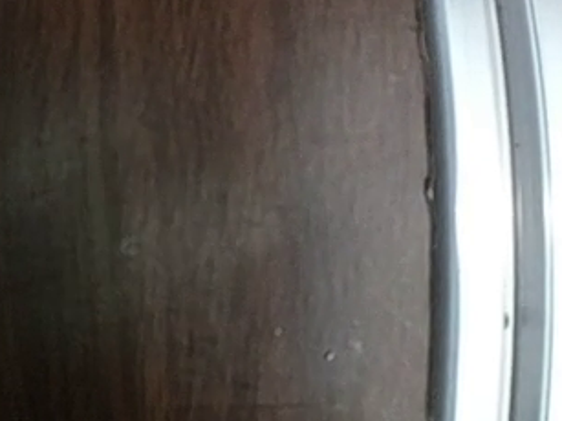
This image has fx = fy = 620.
Question: How much is the distance from point (442, 13) to point (154, 346) in cm?
Answer: About 7.6cm.

Question: How far back from the lens is point (127, 231) in cm?
Answer: About 9.6cm.

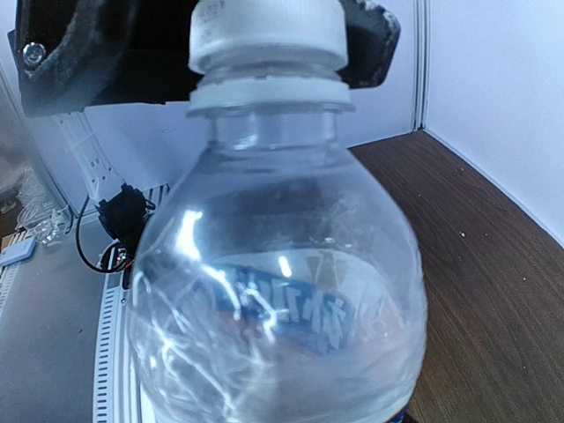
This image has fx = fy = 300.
Question: How much is the distance from point (399, 118) to point (478, 21) in cm?
Answer: About 36.3cm.

Question: How far back from the lens is point (516, 169) in cm?
Answer: About 50.0cm.

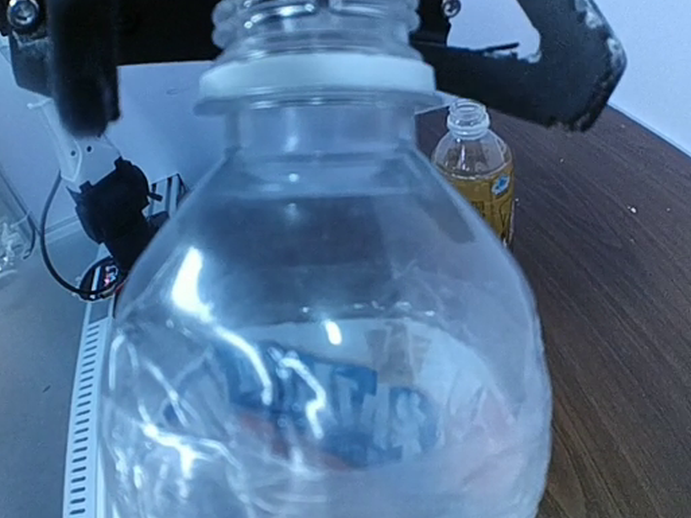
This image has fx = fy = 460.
Question: How much is the distance from point (538, 293) to point (127, 106) in cm?
Answer: About 62.8cm.

Question: How far back from the lens is point (687, 463) in cm?
Answer: About 25.0cm.

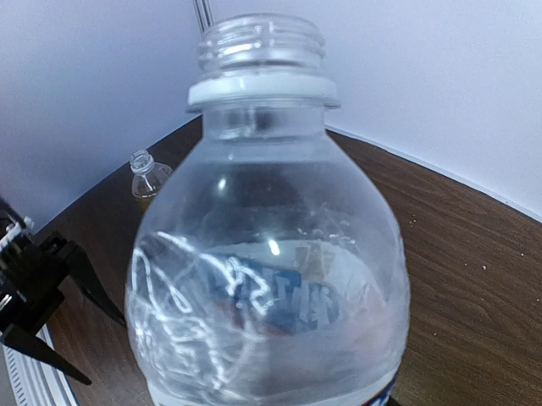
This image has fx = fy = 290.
Question: How much is the distance from point (412, 151) to point (163, 127) in cm?
Answer: About 66.0cm.

Question: How far back from the lens is point (463, 165) in cm?
Answer: About 46.7cm.

